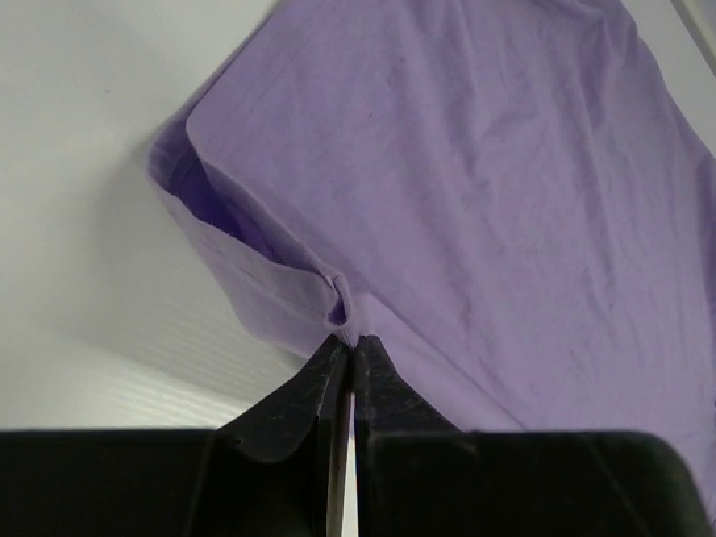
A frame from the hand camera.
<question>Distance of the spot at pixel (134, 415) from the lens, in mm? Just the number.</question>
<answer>236</answer>
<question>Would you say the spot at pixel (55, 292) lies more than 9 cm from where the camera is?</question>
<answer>yep</answer>
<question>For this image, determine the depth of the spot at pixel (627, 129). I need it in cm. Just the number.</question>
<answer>39.5</answer>
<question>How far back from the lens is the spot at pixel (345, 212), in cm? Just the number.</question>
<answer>27.3</answer>
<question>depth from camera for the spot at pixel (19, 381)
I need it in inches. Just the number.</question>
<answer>8.4</answer>
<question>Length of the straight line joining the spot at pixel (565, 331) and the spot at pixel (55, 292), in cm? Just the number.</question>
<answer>31.9</answer>
